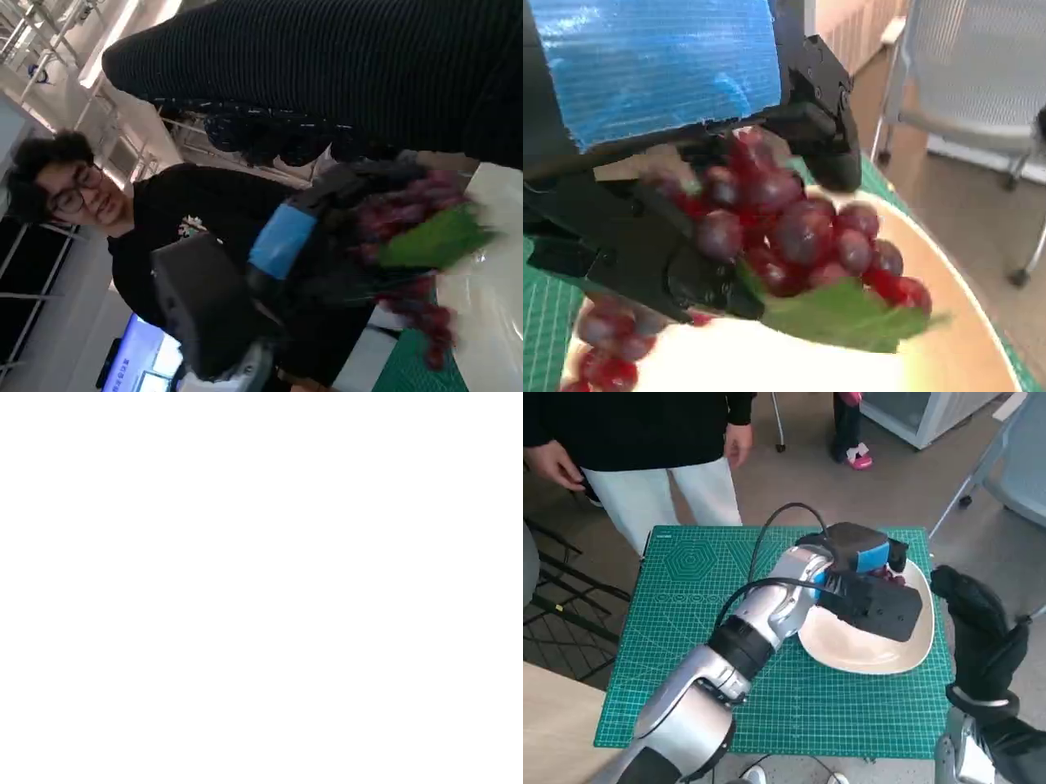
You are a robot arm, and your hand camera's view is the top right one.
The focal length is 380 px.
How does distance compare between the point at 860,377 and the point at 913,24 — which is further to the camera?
the point at 913,24

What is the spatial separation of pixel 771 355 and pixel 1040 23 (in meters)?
0.88

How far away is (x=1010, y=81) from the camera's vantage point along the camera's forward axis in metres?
0.88

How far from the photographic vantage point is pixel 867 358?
255 mm

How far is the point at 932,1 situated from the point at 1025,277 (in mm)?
1070

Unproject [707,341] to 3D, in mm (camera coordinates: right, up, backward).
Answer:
(-54, -103, -267)

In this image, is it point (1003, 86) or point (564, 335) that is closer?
point (564, 335)

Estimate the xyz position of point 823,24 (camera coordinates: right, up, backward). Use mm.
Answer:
(174, 777, -1669)

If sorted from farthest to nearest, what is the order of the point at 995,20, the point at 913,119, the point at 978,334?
the point at 913,119 > the point at 995,20 > the point at 978,334

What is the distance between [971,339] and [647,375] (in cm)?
20.7

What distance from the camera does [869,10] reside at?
203.2 cm

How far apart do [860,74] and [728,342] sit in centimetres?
226.8

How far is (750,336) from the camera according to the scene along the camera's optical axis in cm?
27.0

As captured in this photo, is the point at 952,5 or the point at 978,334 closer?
the point at 978,334

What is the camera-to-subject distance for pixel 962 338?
0.760 ft

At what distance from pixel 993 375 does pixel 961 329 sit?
3.0 cm

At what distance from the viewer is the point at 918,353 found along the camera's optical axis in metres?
0.25

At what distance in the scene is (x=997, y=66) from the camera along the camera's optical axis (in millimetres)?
874

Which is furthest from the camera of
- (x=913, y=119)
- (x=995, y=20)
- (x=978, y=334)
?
(x=913, y=119)

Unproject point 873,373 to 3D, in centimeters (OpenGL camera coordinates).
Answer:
(5.9, -11.8, -24.9)

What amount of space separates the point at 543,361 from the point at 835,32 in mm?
1833

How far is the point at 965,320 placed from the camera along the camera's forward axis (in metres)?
0.23

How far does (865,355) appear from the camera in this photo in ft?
0.85
